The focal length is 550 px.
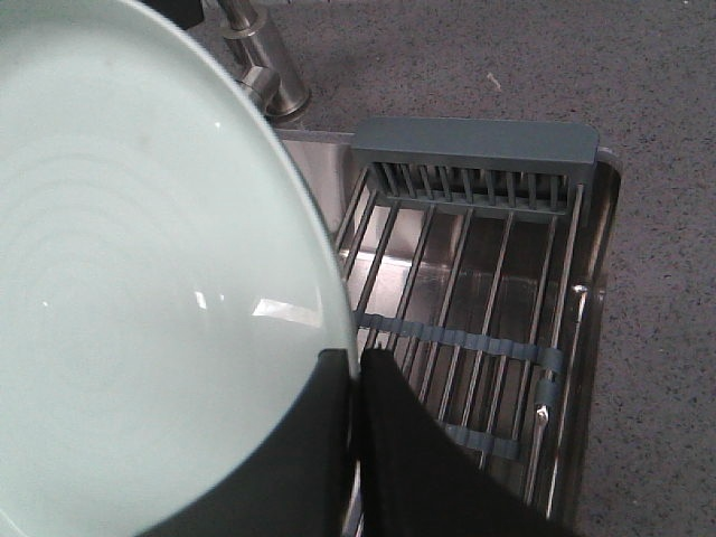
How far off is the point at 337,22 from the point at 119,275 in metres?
0.48

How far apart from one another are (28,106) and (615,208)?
34.4 cm

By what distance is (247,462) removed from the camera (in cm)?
7.5

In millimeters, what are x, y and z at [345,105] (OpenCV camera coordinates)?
(-10, -132, 506)

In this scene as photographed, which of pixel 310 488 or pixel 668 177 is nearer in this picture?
pixel 310 488

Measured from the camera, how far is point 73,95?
6.47 inches

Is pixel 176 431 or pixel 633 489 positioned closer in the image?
pixel 176 431

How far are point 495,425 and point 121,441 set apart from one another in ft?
0.92

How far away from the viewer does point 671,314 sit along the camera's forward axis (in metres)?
0.33

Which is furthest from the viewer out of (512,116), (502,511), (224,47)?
(224,47)

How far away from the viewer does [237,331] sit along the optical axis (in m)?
0.15

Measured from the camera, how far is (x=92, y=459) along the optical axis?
0.562 ft

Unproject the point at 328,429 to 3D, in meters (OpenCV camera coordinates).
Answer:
(-0.004, 0.027, 0.083)

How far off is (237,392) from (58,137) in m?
0.09

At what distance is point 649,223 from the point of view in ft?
1.19

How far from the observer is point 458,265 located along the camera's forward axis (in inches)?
17.27

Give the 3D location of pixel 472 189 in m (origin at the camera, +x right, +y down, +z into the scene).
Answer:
(0.099, -0.051, 0.470)

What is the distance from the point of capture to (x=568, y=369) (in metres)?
0.34

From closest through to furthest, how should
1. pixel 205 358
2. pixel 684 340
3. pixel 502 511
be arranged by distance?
1. pixel 502 511
2. pixel 205 358
3. pixel 684 340

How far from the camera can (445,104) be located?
47.1 centimetres

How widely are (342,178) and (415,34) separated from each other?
0.513 feet

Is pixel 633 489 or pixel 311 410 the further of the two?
pixel 633 489

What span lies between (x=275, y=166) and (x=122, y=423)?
92 mm
